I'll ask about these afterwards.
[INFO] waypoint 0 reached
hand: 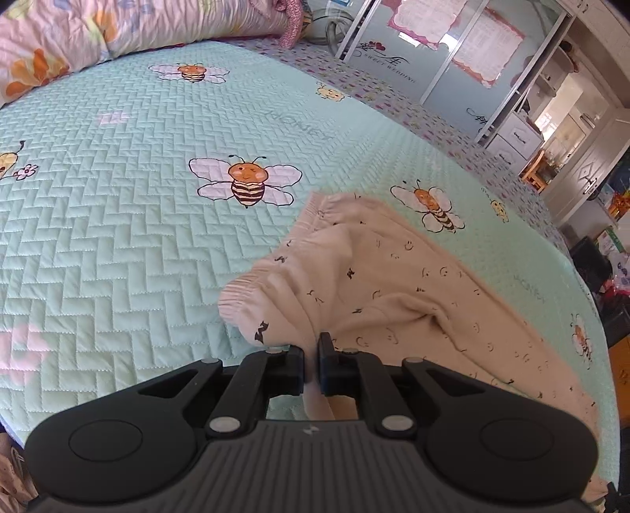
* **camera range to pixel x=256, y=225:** 30.4 centimeters
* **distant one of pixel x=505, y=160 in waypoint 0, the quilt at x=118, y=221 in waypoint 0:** pixel x=505, y=160 in waypoint 0
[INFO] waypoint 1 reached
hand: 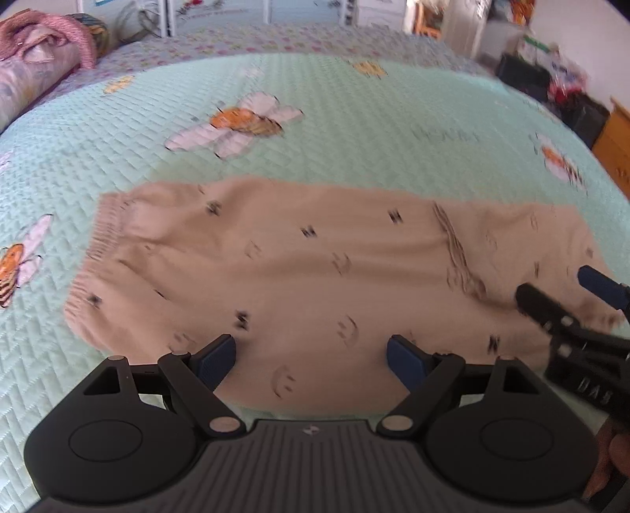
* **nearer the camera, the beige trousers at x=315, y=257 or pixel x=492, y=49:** the beige trousers at x=315, y=257
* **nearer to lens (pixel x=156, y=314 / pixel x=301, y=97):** pixel x=156, y=314
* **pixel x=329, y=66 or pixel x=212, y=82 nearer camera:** pixel x=212, y=82
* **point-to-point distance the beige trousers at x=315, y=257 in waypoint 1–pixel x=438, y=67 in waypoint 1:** 77.0 centimeters
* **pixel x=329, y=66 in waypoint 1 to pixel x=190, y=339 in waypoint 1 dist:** 58.0 centimeters
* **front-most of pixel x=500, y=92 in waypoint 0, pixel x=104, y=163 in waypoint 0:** pixel x=104, y=163 in waypoint 0
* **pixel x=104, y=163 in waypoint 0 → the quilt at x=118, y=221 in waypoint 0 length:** 10.4 centimeters
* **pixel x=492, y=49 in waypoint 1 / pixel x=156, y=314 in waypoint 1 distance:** 271.7 centimeters
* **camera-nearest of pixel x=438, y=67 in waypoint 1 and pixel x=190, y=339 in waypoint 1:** pixel x=190, y=339 in waypoint 1
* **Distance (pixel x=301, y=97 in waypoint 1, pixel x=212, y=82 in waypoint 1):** 18.3 centimeters
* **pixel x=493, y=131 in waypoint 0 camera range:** 182.3 centimeters
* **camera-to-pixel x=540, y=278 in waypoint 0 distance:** 55.8 centimeters
